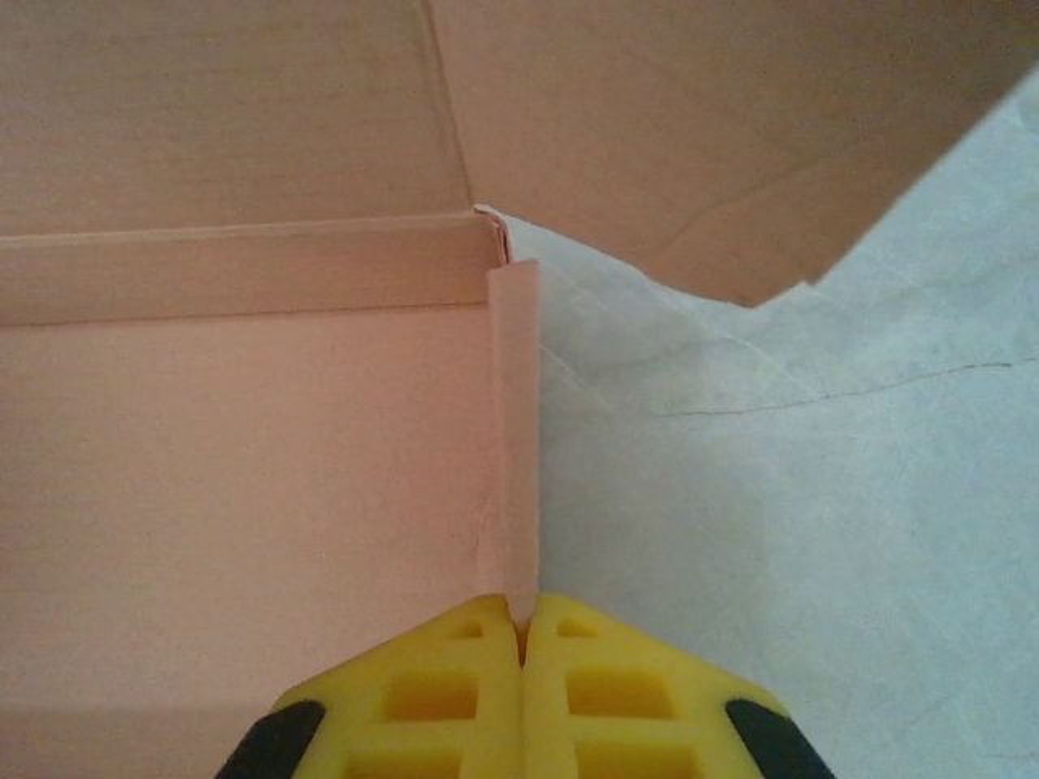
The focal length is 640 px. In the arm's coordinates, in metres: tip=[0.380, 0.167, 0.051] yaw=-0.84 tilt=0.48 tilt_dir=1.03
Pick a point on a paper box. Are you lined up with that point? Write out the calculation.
Paper box: pixel (268, 336)
Spot straight below the gripper: (549, 564)
Error right in the image ≈ -0.053 m
Error up in the image ≈ 0.046 m
Image right, in the arm's axes = (cos(yaw), sin(yaw)) = (cos(-0.84), sin(-0.84)) = (0.667, -0.745)
Image up, in the arm's axes = (-sin(yaw), cos(yaw)) = (0.745, 0.667)
Move = error right × image right + error up × image up = -0.053 × (0.667, -0.745) + 0.046 × (0.745, 0.667) = (-0.001, 0.070) m
New position = tip + move = (0.380, 0.167) + (-0.001, 0.070) = (0.379, 0.237) m
Distance to move = √((-0.001)² + 0.070²) = 0.070 m
Lined up (within 0.02 m)? 0.070 ≥ 0.02, so no
